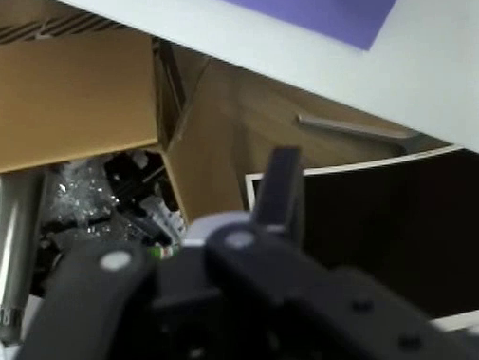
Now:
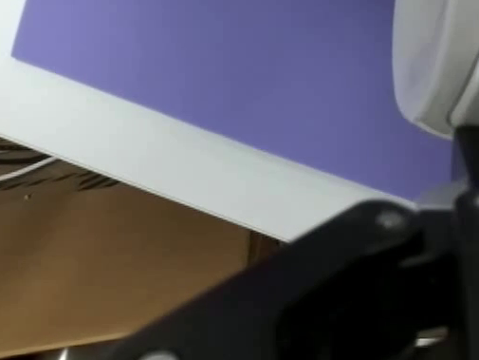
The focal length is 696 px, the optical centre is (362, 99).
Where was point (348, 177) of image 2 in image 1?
[263, 10]
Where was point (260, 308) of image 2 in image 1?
on the gripper
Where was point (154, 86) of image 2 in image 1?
out of view
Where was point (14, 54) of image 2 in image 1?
out of view
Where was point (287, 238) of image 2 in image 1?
[223, 56]
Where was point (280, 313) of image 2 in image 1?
on the gripper
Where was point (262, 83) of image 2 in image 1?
out of view
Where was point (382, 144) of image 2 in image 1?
out of view
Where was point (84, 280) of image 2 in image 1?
[9, 120]
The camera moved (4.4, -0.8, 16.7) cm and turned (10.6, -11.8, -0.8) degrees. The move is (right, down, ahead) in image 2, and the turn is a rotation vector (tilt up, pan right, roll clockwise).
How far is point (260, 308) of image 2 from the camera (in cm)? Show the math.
Same point in image 1: it moves with the camera, so can't triangulate
Estimated depth ≈ 9.7 cm
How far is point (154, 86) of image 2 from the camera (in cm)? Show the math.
Same point in image 1: out of view, so can't triangulate
Estimated depth ≈ 33.2 cm
